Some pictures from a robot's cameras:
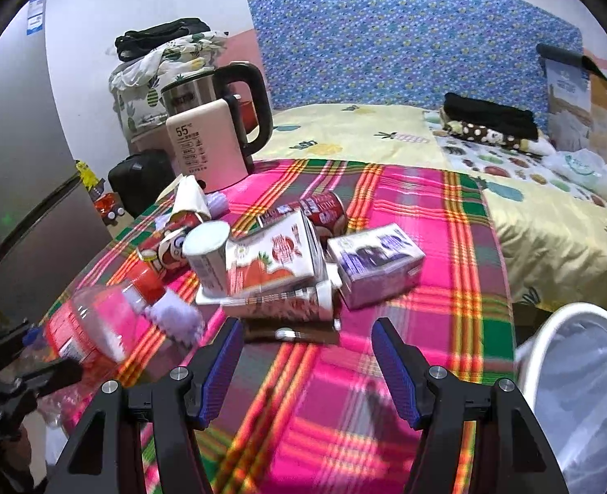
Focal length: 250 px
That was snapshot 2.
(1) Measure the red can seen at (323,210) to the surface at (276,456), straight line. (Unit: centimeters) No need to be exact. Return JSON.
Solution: {"estimate_cm": 21}
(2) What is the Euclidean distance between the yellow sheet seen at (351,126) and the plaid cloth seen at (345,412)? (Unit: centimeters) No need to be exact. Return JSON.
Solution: {"estimate_cm": 100}
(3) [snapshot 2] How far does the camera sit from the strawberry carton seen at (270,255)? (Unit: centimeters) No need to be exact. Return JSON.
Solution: {"estimate_cm": 18}
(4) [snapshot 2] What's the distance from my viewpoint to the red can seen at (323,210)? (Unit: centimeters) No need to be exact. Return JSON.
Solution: {"estimate_cm": 25}
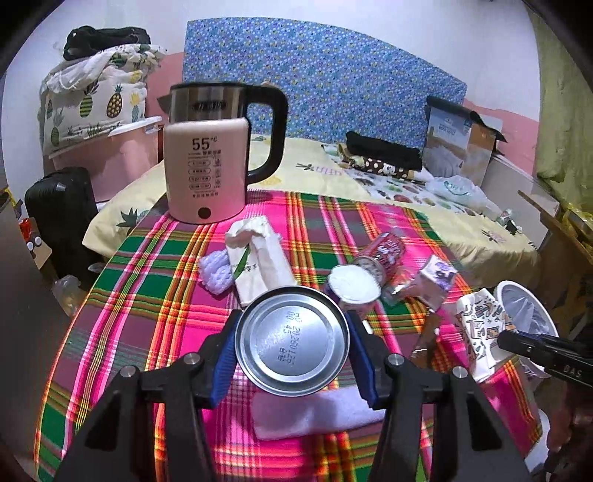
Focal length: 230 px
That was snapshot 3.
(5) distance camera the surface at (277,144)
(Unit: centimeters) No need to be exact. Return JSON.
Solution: {"estimate_cm": 35}
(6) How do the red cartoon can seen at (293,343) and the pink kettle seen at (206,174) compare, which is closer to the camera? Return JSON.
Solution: {"estimate": "red cartoon can"}
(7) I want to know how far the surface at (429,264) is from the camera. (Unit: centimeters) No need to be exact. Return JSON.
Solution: {"estimate_cm": 27}
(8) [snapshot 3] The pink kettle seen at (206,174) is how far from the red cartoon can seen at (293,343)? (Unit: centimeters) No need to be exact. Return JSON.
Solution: {"estimate_cm": 28}
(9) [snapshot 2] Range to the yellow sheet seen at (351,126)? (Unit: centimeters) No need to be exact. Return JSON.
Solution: {"estimate_cm": 92}
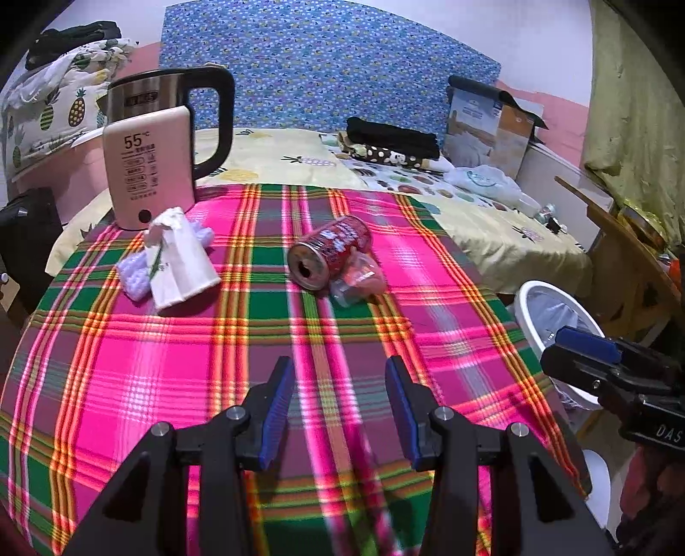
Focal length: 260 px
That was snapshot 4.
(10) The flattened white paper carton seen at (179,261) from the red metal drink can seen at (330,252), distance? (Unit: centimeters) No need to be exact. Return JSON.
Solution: {"estimate_cm": 13}
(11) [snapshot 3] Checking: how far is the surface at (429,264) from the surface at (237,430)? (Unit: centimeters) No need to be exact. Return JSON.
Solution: {"estimate_cm": 29}
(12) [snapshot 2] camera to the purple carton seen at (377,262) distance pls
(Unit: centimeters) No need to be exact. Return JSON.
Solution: {"estimate_cm": 19}
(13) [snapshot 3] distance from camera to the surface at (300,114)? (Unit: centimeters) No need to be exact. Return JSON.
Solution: {"estimate_cm": 118}
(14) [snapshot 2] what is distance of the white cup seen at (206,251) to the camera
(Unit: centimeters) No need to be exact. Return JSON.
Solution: {"estimate_cm": 20}
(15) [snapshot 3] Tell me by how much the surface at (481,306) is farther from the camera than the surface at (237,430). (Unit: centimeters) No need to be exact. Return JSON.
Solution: {"estimate_cm": 3}
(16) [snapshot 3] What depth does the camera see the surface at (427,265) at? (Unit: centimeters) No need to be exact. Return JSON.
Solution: {"estimate_cm": 27}
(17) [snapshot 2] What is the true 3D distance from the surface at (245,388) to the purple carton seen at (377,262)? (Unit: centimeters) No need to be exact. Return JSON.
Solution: {"estimate_cm": 14}
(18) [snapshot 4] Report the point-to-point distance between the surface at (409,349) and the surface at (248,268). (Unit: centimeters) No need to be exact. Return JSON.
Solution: {"estimate_cm": 18}
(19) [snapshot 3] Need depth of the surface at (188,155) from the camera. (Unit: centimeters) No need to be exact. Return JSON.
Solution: {"estimate_cm": 27}
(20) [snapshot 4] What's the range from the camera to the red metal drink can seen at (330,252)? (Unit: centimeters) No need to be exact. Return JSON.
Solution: {"estimate_cm": 23}
